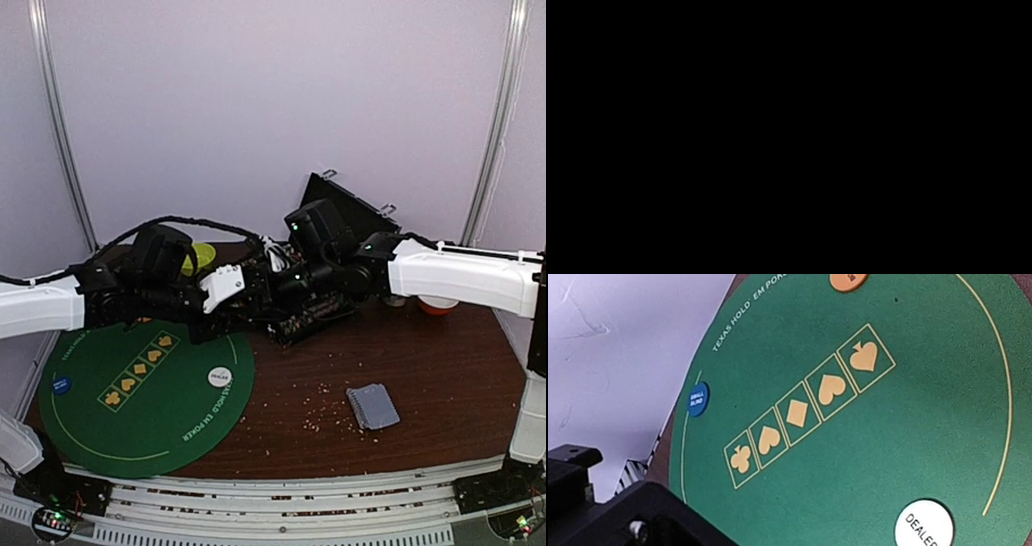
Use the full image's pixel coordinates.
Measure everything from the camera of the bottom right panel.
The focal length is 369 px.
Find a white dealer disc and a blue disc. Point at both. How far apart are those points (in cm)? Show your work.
White dealer disc: at (924, 532), depth ≈ 24.6 cm
Blue disc: at (696, 399), depth ≈ 51.0 cm
Gap in the image plane ≈ 24.0 cm
Depth gap = 51.0 - 24.6 = 26.4 cm
Distance = √(gap in the image plane² + depth gap²) = √(24.0² + 26.4²) = 35.7 cm
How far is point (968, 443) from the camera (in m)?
0.233
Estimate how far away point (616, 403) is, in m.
0.596
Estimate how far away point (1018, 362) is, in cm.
20.6
